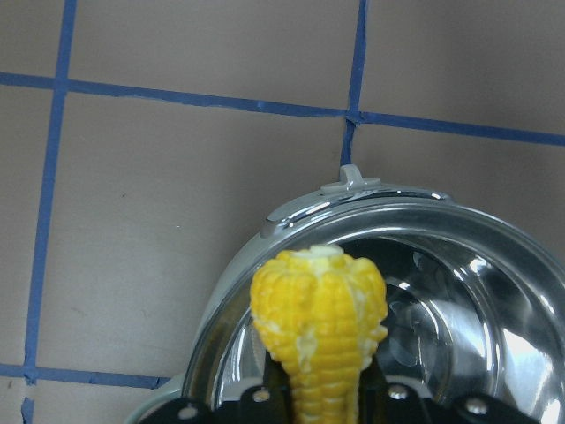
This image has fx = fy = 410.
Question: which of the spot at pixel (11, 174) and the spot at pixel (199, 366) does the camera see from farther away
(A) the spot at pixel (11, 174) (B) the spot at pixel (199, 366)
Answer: A

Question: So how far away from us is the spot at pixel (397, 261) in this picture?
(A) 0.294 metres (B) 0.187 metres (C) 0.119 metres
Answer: A

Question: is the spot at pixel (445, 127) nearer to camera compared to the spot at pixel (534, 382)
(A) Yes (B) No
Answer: B

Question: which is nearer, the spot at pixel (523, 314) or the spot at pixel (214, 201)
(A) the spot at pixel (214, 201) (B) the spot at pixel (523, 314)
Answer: B

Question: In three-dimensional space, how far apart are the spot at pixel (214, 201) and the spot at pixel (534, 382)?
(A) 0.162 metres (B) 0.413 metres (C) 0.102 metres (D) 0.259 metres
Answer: D

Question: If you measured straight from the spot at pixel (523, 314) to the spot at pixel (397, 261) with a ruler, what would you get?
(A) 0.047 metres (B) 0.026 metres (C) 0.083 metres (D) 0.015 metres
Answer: C

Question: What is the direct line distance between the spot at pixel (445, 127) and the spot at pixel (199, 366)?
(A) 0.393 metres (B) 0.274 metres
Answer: B

